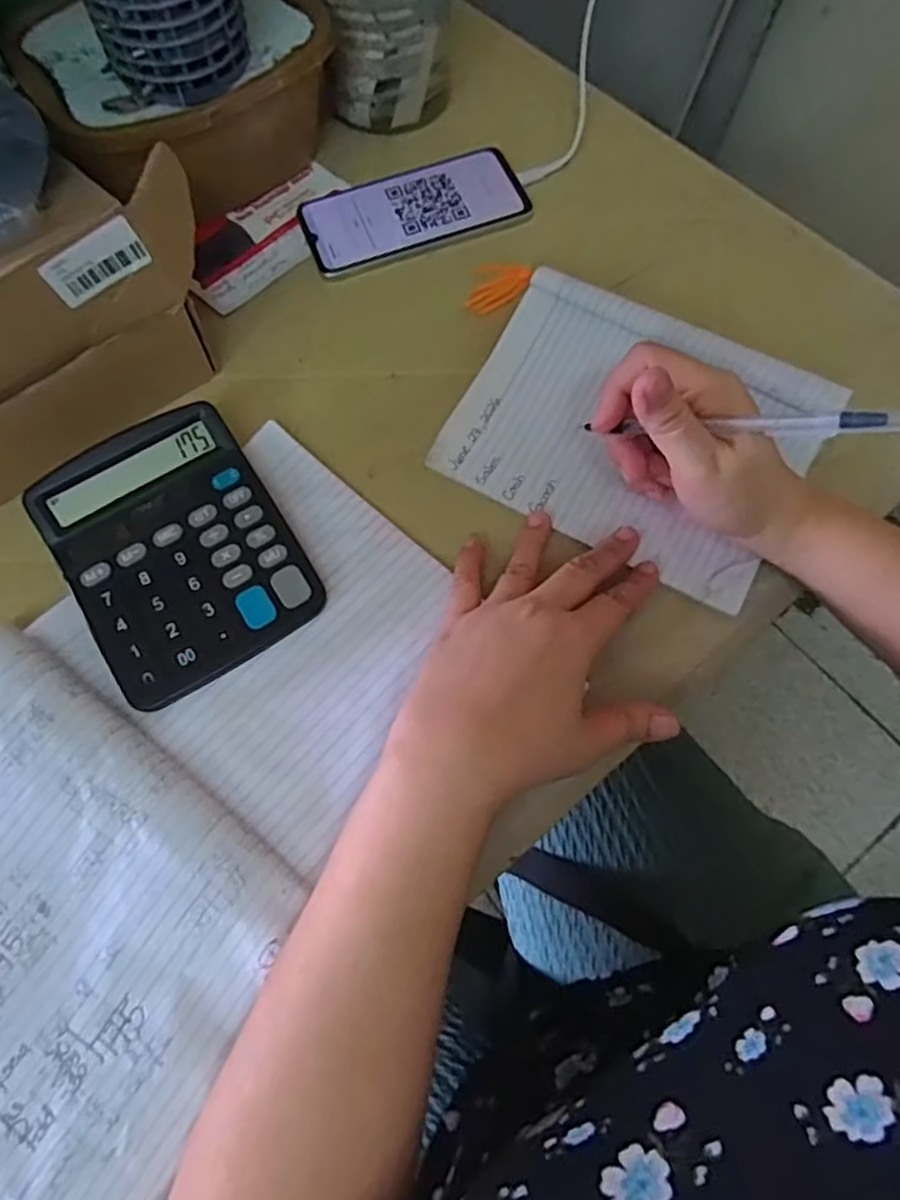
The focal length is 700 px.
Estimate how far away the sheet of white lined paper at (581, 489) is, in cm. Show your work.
Edge pixels: (452, 414), (760, 567)
Actual size ≈ 20.4 cm
Size in pixels = √((760 − 452)² + (567 − 414)²) = 344 px
Depth = focal length × actual size ÷ size in pixels = 700 × 20.4 ÷ 344 = 41.5 cm
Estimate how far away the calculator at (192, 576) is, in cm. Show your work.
Edge pixels: (108, 439), (239, 666)
Actual size ≈ 14.6 cm
Size in pixels = √((239 − 108)² + (666 − 439)²) = 262 px
Depth = focal length × actual size ÷ size in pixels = 700 × 14.6 ÷ 262 = 39.0 cm
